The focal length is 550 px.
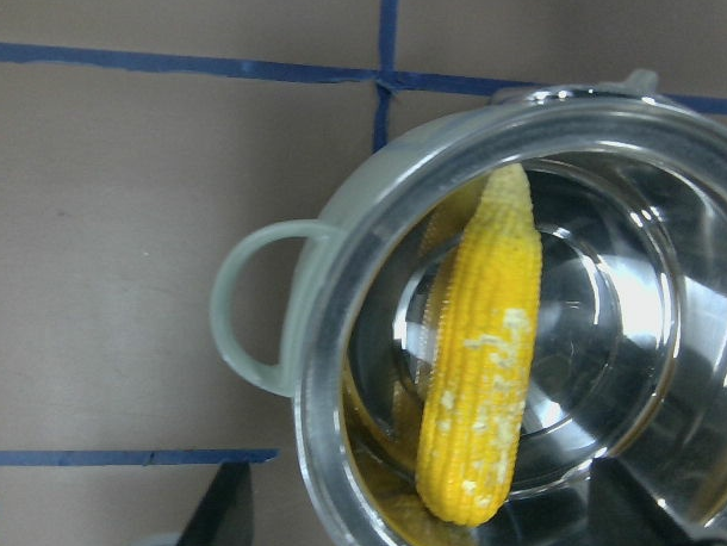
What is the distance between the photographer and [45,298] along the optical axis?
13.34 inches

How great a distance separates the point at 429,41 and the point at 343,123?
0.070m

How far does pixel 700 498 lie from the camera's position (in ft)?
0.927

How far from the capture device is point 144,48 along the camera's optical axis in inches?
12.36

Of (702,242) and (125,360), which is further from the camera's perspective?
(125,360)

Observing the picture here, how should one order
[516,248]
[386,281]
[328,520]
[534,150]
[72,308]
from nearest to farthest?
[534,150]
[328,520]
[516,248]
[386,281]
[72,308]

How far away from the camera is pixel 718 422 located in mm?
295

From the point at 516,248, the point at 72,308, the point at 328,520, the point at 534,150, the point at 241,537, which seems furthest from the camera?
the point at 72,308

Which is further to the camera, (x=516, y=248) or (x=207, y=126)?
(x=207, y=126)

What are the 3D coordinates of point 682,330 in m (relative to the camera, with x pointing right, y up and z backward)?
(0.188, -0.034, -0.322)

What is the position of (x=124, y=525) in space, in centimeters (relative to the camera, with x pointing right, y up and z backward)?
(-16.1, -17.0, -37.4)

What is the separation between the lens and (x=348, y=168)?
1.108 ft

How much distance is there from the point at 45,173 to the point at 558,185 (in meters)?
0.295

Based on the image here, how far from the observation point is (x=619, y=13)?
33.3 centimetres

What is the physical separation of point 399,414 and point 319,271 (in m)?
0.135

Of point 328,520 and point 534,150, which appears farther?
point 328,520

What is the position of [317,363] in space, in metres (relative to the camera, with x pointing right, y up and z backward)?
(-0.019, -0.037, -0.229)

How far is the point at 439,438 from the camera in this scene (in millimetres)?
287

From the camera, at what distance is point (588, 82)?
34.0cm

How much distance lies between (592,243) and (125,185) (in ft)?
0.921

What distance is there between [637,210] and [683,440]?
0.132 meters

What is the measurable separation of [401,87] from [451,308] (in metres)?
0.140

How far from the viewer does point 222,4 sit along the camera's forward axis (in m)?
0.313
